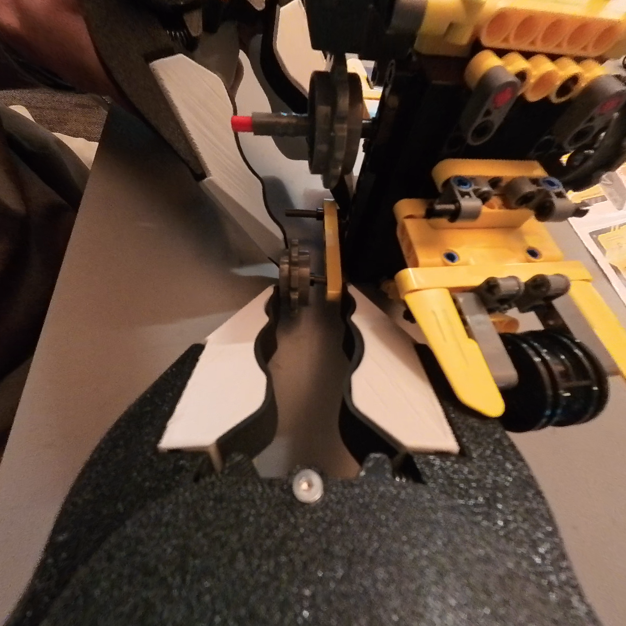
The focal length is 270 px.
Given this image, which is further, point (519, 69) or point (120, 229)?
point (120, 229)

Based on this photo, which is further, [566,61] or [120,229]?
[120,229]

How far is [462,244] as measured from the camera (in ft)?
0.303

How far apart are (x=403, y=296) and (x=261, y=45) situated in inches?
5.54

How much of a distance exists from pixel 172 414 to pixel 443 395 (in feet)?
0.240

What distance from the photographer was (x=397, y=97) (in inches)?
3.35

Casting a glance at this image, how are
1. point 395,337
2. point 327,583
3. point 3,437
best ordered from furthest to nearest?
1. point 3,437
2. point 395,337
3. point 327,583

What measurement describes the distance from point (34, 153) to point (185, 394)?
0.989 feet

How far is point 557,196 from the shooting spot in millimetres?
87

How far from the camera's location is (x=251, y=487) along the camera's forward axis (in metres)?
0.051

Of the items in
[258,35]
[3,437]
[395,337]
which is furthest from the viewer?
[3,437]

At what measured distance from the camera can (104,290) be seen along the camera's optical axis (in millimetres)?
156

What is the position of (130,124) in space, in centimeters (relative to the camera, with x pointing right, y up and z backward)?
(-13.1, 13.6, -19.5)

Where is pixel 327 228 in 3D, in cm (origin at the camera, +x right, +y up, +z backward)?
(0.9, 4.9, -15.7)

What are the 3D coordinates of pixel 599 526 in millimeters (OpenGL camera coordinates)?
(157, -117, -147)

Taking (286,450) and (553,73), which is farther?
(286,450)

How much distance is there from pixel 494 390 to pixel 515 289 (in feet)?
0.104

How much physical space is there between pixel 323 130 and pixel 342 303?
7.5 centimetres

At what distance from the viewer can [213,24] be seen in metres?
0.114

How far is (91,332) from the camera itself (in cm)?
14.8

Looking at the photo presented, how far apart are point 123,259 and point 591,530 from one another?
12.05 inches

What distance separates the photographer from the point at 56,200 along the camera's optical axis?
0.212 metres

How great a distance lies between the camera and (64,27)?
0.378 ft
